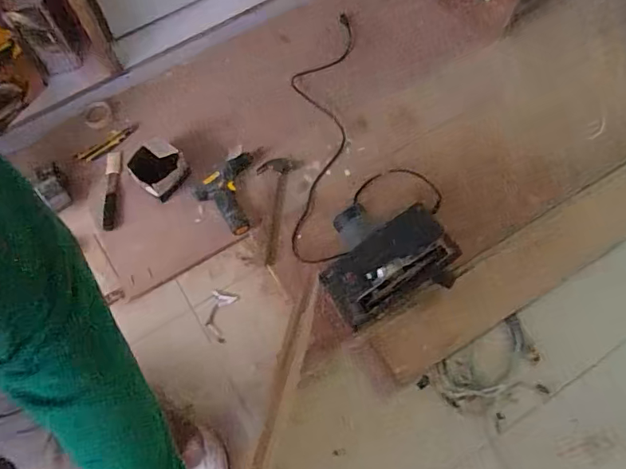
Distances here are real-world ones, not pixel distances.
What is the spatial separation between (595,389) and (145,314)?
1048 mm

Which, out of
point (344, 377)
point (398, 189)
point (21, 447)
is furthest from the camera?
point (398, 189)

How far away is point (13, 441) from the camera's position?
0.517 metres

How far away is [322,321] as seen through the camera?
1.132 m

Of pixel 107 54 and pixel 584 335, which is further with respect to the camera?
pixel 107 54

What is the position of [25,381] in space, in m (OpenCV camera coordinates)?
(-0.212, 0.108, 0.350)

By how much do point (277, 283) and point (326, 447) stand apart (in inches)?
14.96

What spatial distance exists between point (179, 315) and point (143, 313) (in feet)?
0.300

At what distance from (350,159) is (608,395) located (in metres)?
0.801

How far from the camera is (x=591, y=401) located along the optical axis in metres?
1.148

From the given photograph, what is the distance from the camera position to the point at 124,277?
1216mm

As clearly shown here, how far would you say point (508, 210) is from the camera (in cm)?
127.8

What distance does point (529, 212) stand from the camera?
4.186ft

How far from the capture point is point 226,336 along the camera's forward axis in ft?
3.877

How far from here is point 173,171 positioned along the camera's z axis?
4.169ft

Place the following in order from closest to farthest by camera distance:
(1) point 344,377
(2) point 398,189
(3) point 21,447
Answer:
(3) point 21,447, (1) point 344,377, (2) point 398,189

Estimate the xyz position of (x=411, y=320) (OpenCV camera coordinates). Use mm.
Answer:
(225, 196, 1159)

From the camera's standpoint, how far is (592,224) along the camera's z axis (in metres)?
1.294

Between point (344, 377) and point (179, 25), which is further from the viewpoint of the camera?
point (179, 25)

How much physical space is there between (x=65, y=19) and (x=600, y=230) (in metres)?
1.521

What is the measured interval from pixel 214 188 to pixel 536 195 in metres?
0.829

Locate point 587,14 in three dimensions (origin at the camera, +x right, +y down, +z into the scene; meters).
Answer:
(0.912, -0.736, 1.661)

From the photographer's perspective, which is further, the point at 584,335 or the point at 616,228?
the point at 616,228
